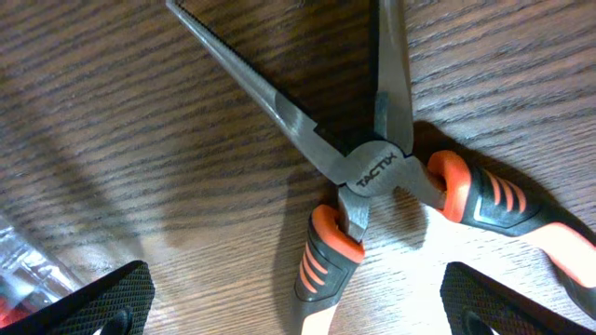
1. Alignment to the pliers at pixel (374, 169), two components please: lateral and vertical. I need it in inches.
Right 0.8 inches, then up 1.5 inches
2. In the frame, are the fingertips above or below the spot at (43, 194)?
Below
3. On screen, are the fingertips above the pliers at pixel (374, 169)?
No
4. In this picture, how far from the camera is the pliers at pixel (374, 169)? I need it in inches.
About 3.0 inches
